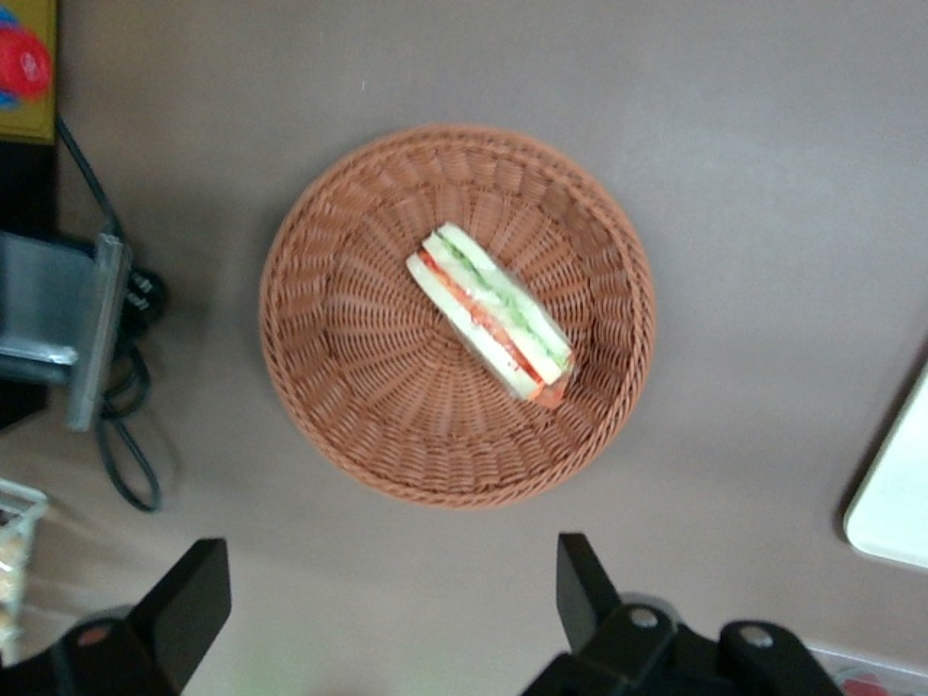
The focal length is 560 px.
Do you know how wide the reddish-brown wicker basket is? Approximately 287 mm.
Give the depth of the reddish-brown wicker basket relative to the camera. Approximately 472 mm.
